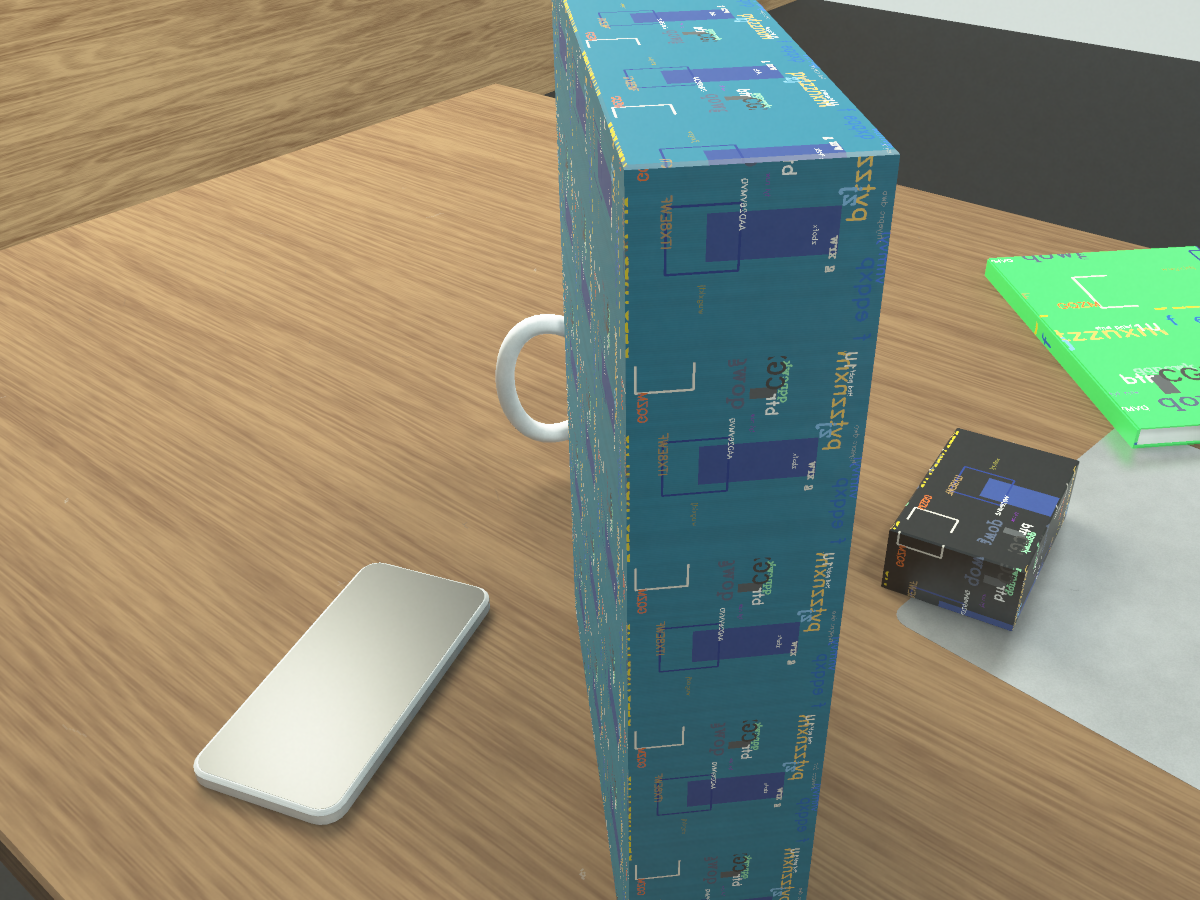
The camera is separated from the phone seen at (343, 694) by 0.500 m.
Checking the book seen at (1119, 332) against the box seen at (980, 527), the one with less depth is the box.
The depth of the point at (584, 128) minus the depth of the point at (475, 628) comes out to -0.224 m.
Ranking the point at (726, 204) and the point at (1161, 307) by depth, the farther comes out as the point at (1161, 307).
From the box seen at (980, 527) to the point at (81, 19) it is 2.990 m.
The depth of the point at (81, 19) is 2.918 m.
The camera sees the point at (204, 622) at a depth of 0.552 m.
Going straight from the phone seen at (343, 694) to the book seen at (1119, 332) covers 0.526 m.
